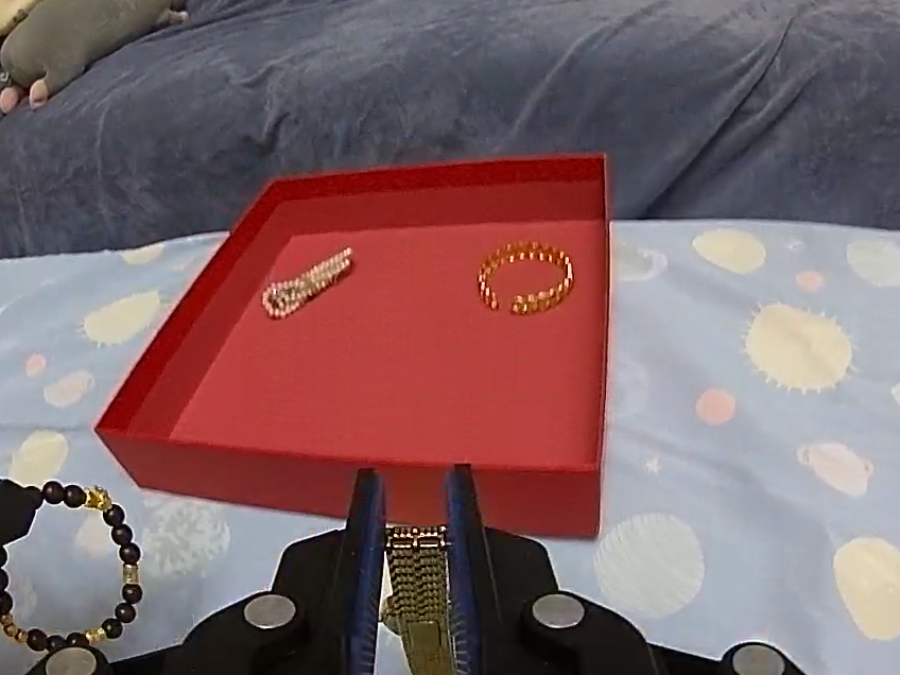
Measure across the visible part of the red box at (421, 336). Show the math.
True size: about 25.1 cm
Edges: (165, 323), (607, 347)
Size in pixels = sqrt((607 - 165)^2 + (347 - 323)^2) = 443 px
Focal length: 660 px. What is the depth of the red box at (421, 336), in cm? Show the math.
Depth = focal length * true size / size in pixels = 660 * 25.1 / 443 = 37.4 cm
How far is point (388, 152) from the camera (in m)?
0.871
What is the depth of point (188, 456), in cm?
28.7
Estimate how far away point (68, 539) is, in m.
0.305
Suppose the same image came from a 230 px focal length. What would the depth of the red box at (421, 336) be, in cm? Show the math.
Depth = focal length * true size / size in pixels = 230 * 25.1 / 443 = 13.0 cm
